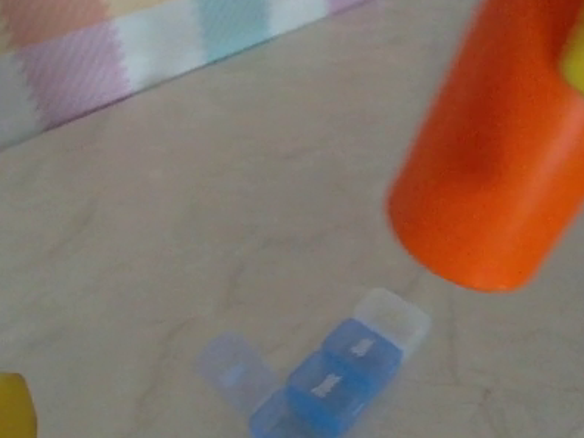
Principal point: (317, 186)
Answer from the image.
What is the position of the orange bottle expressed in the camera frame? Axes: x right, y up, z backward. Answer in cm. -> (5.0, 1.0, -14.6)
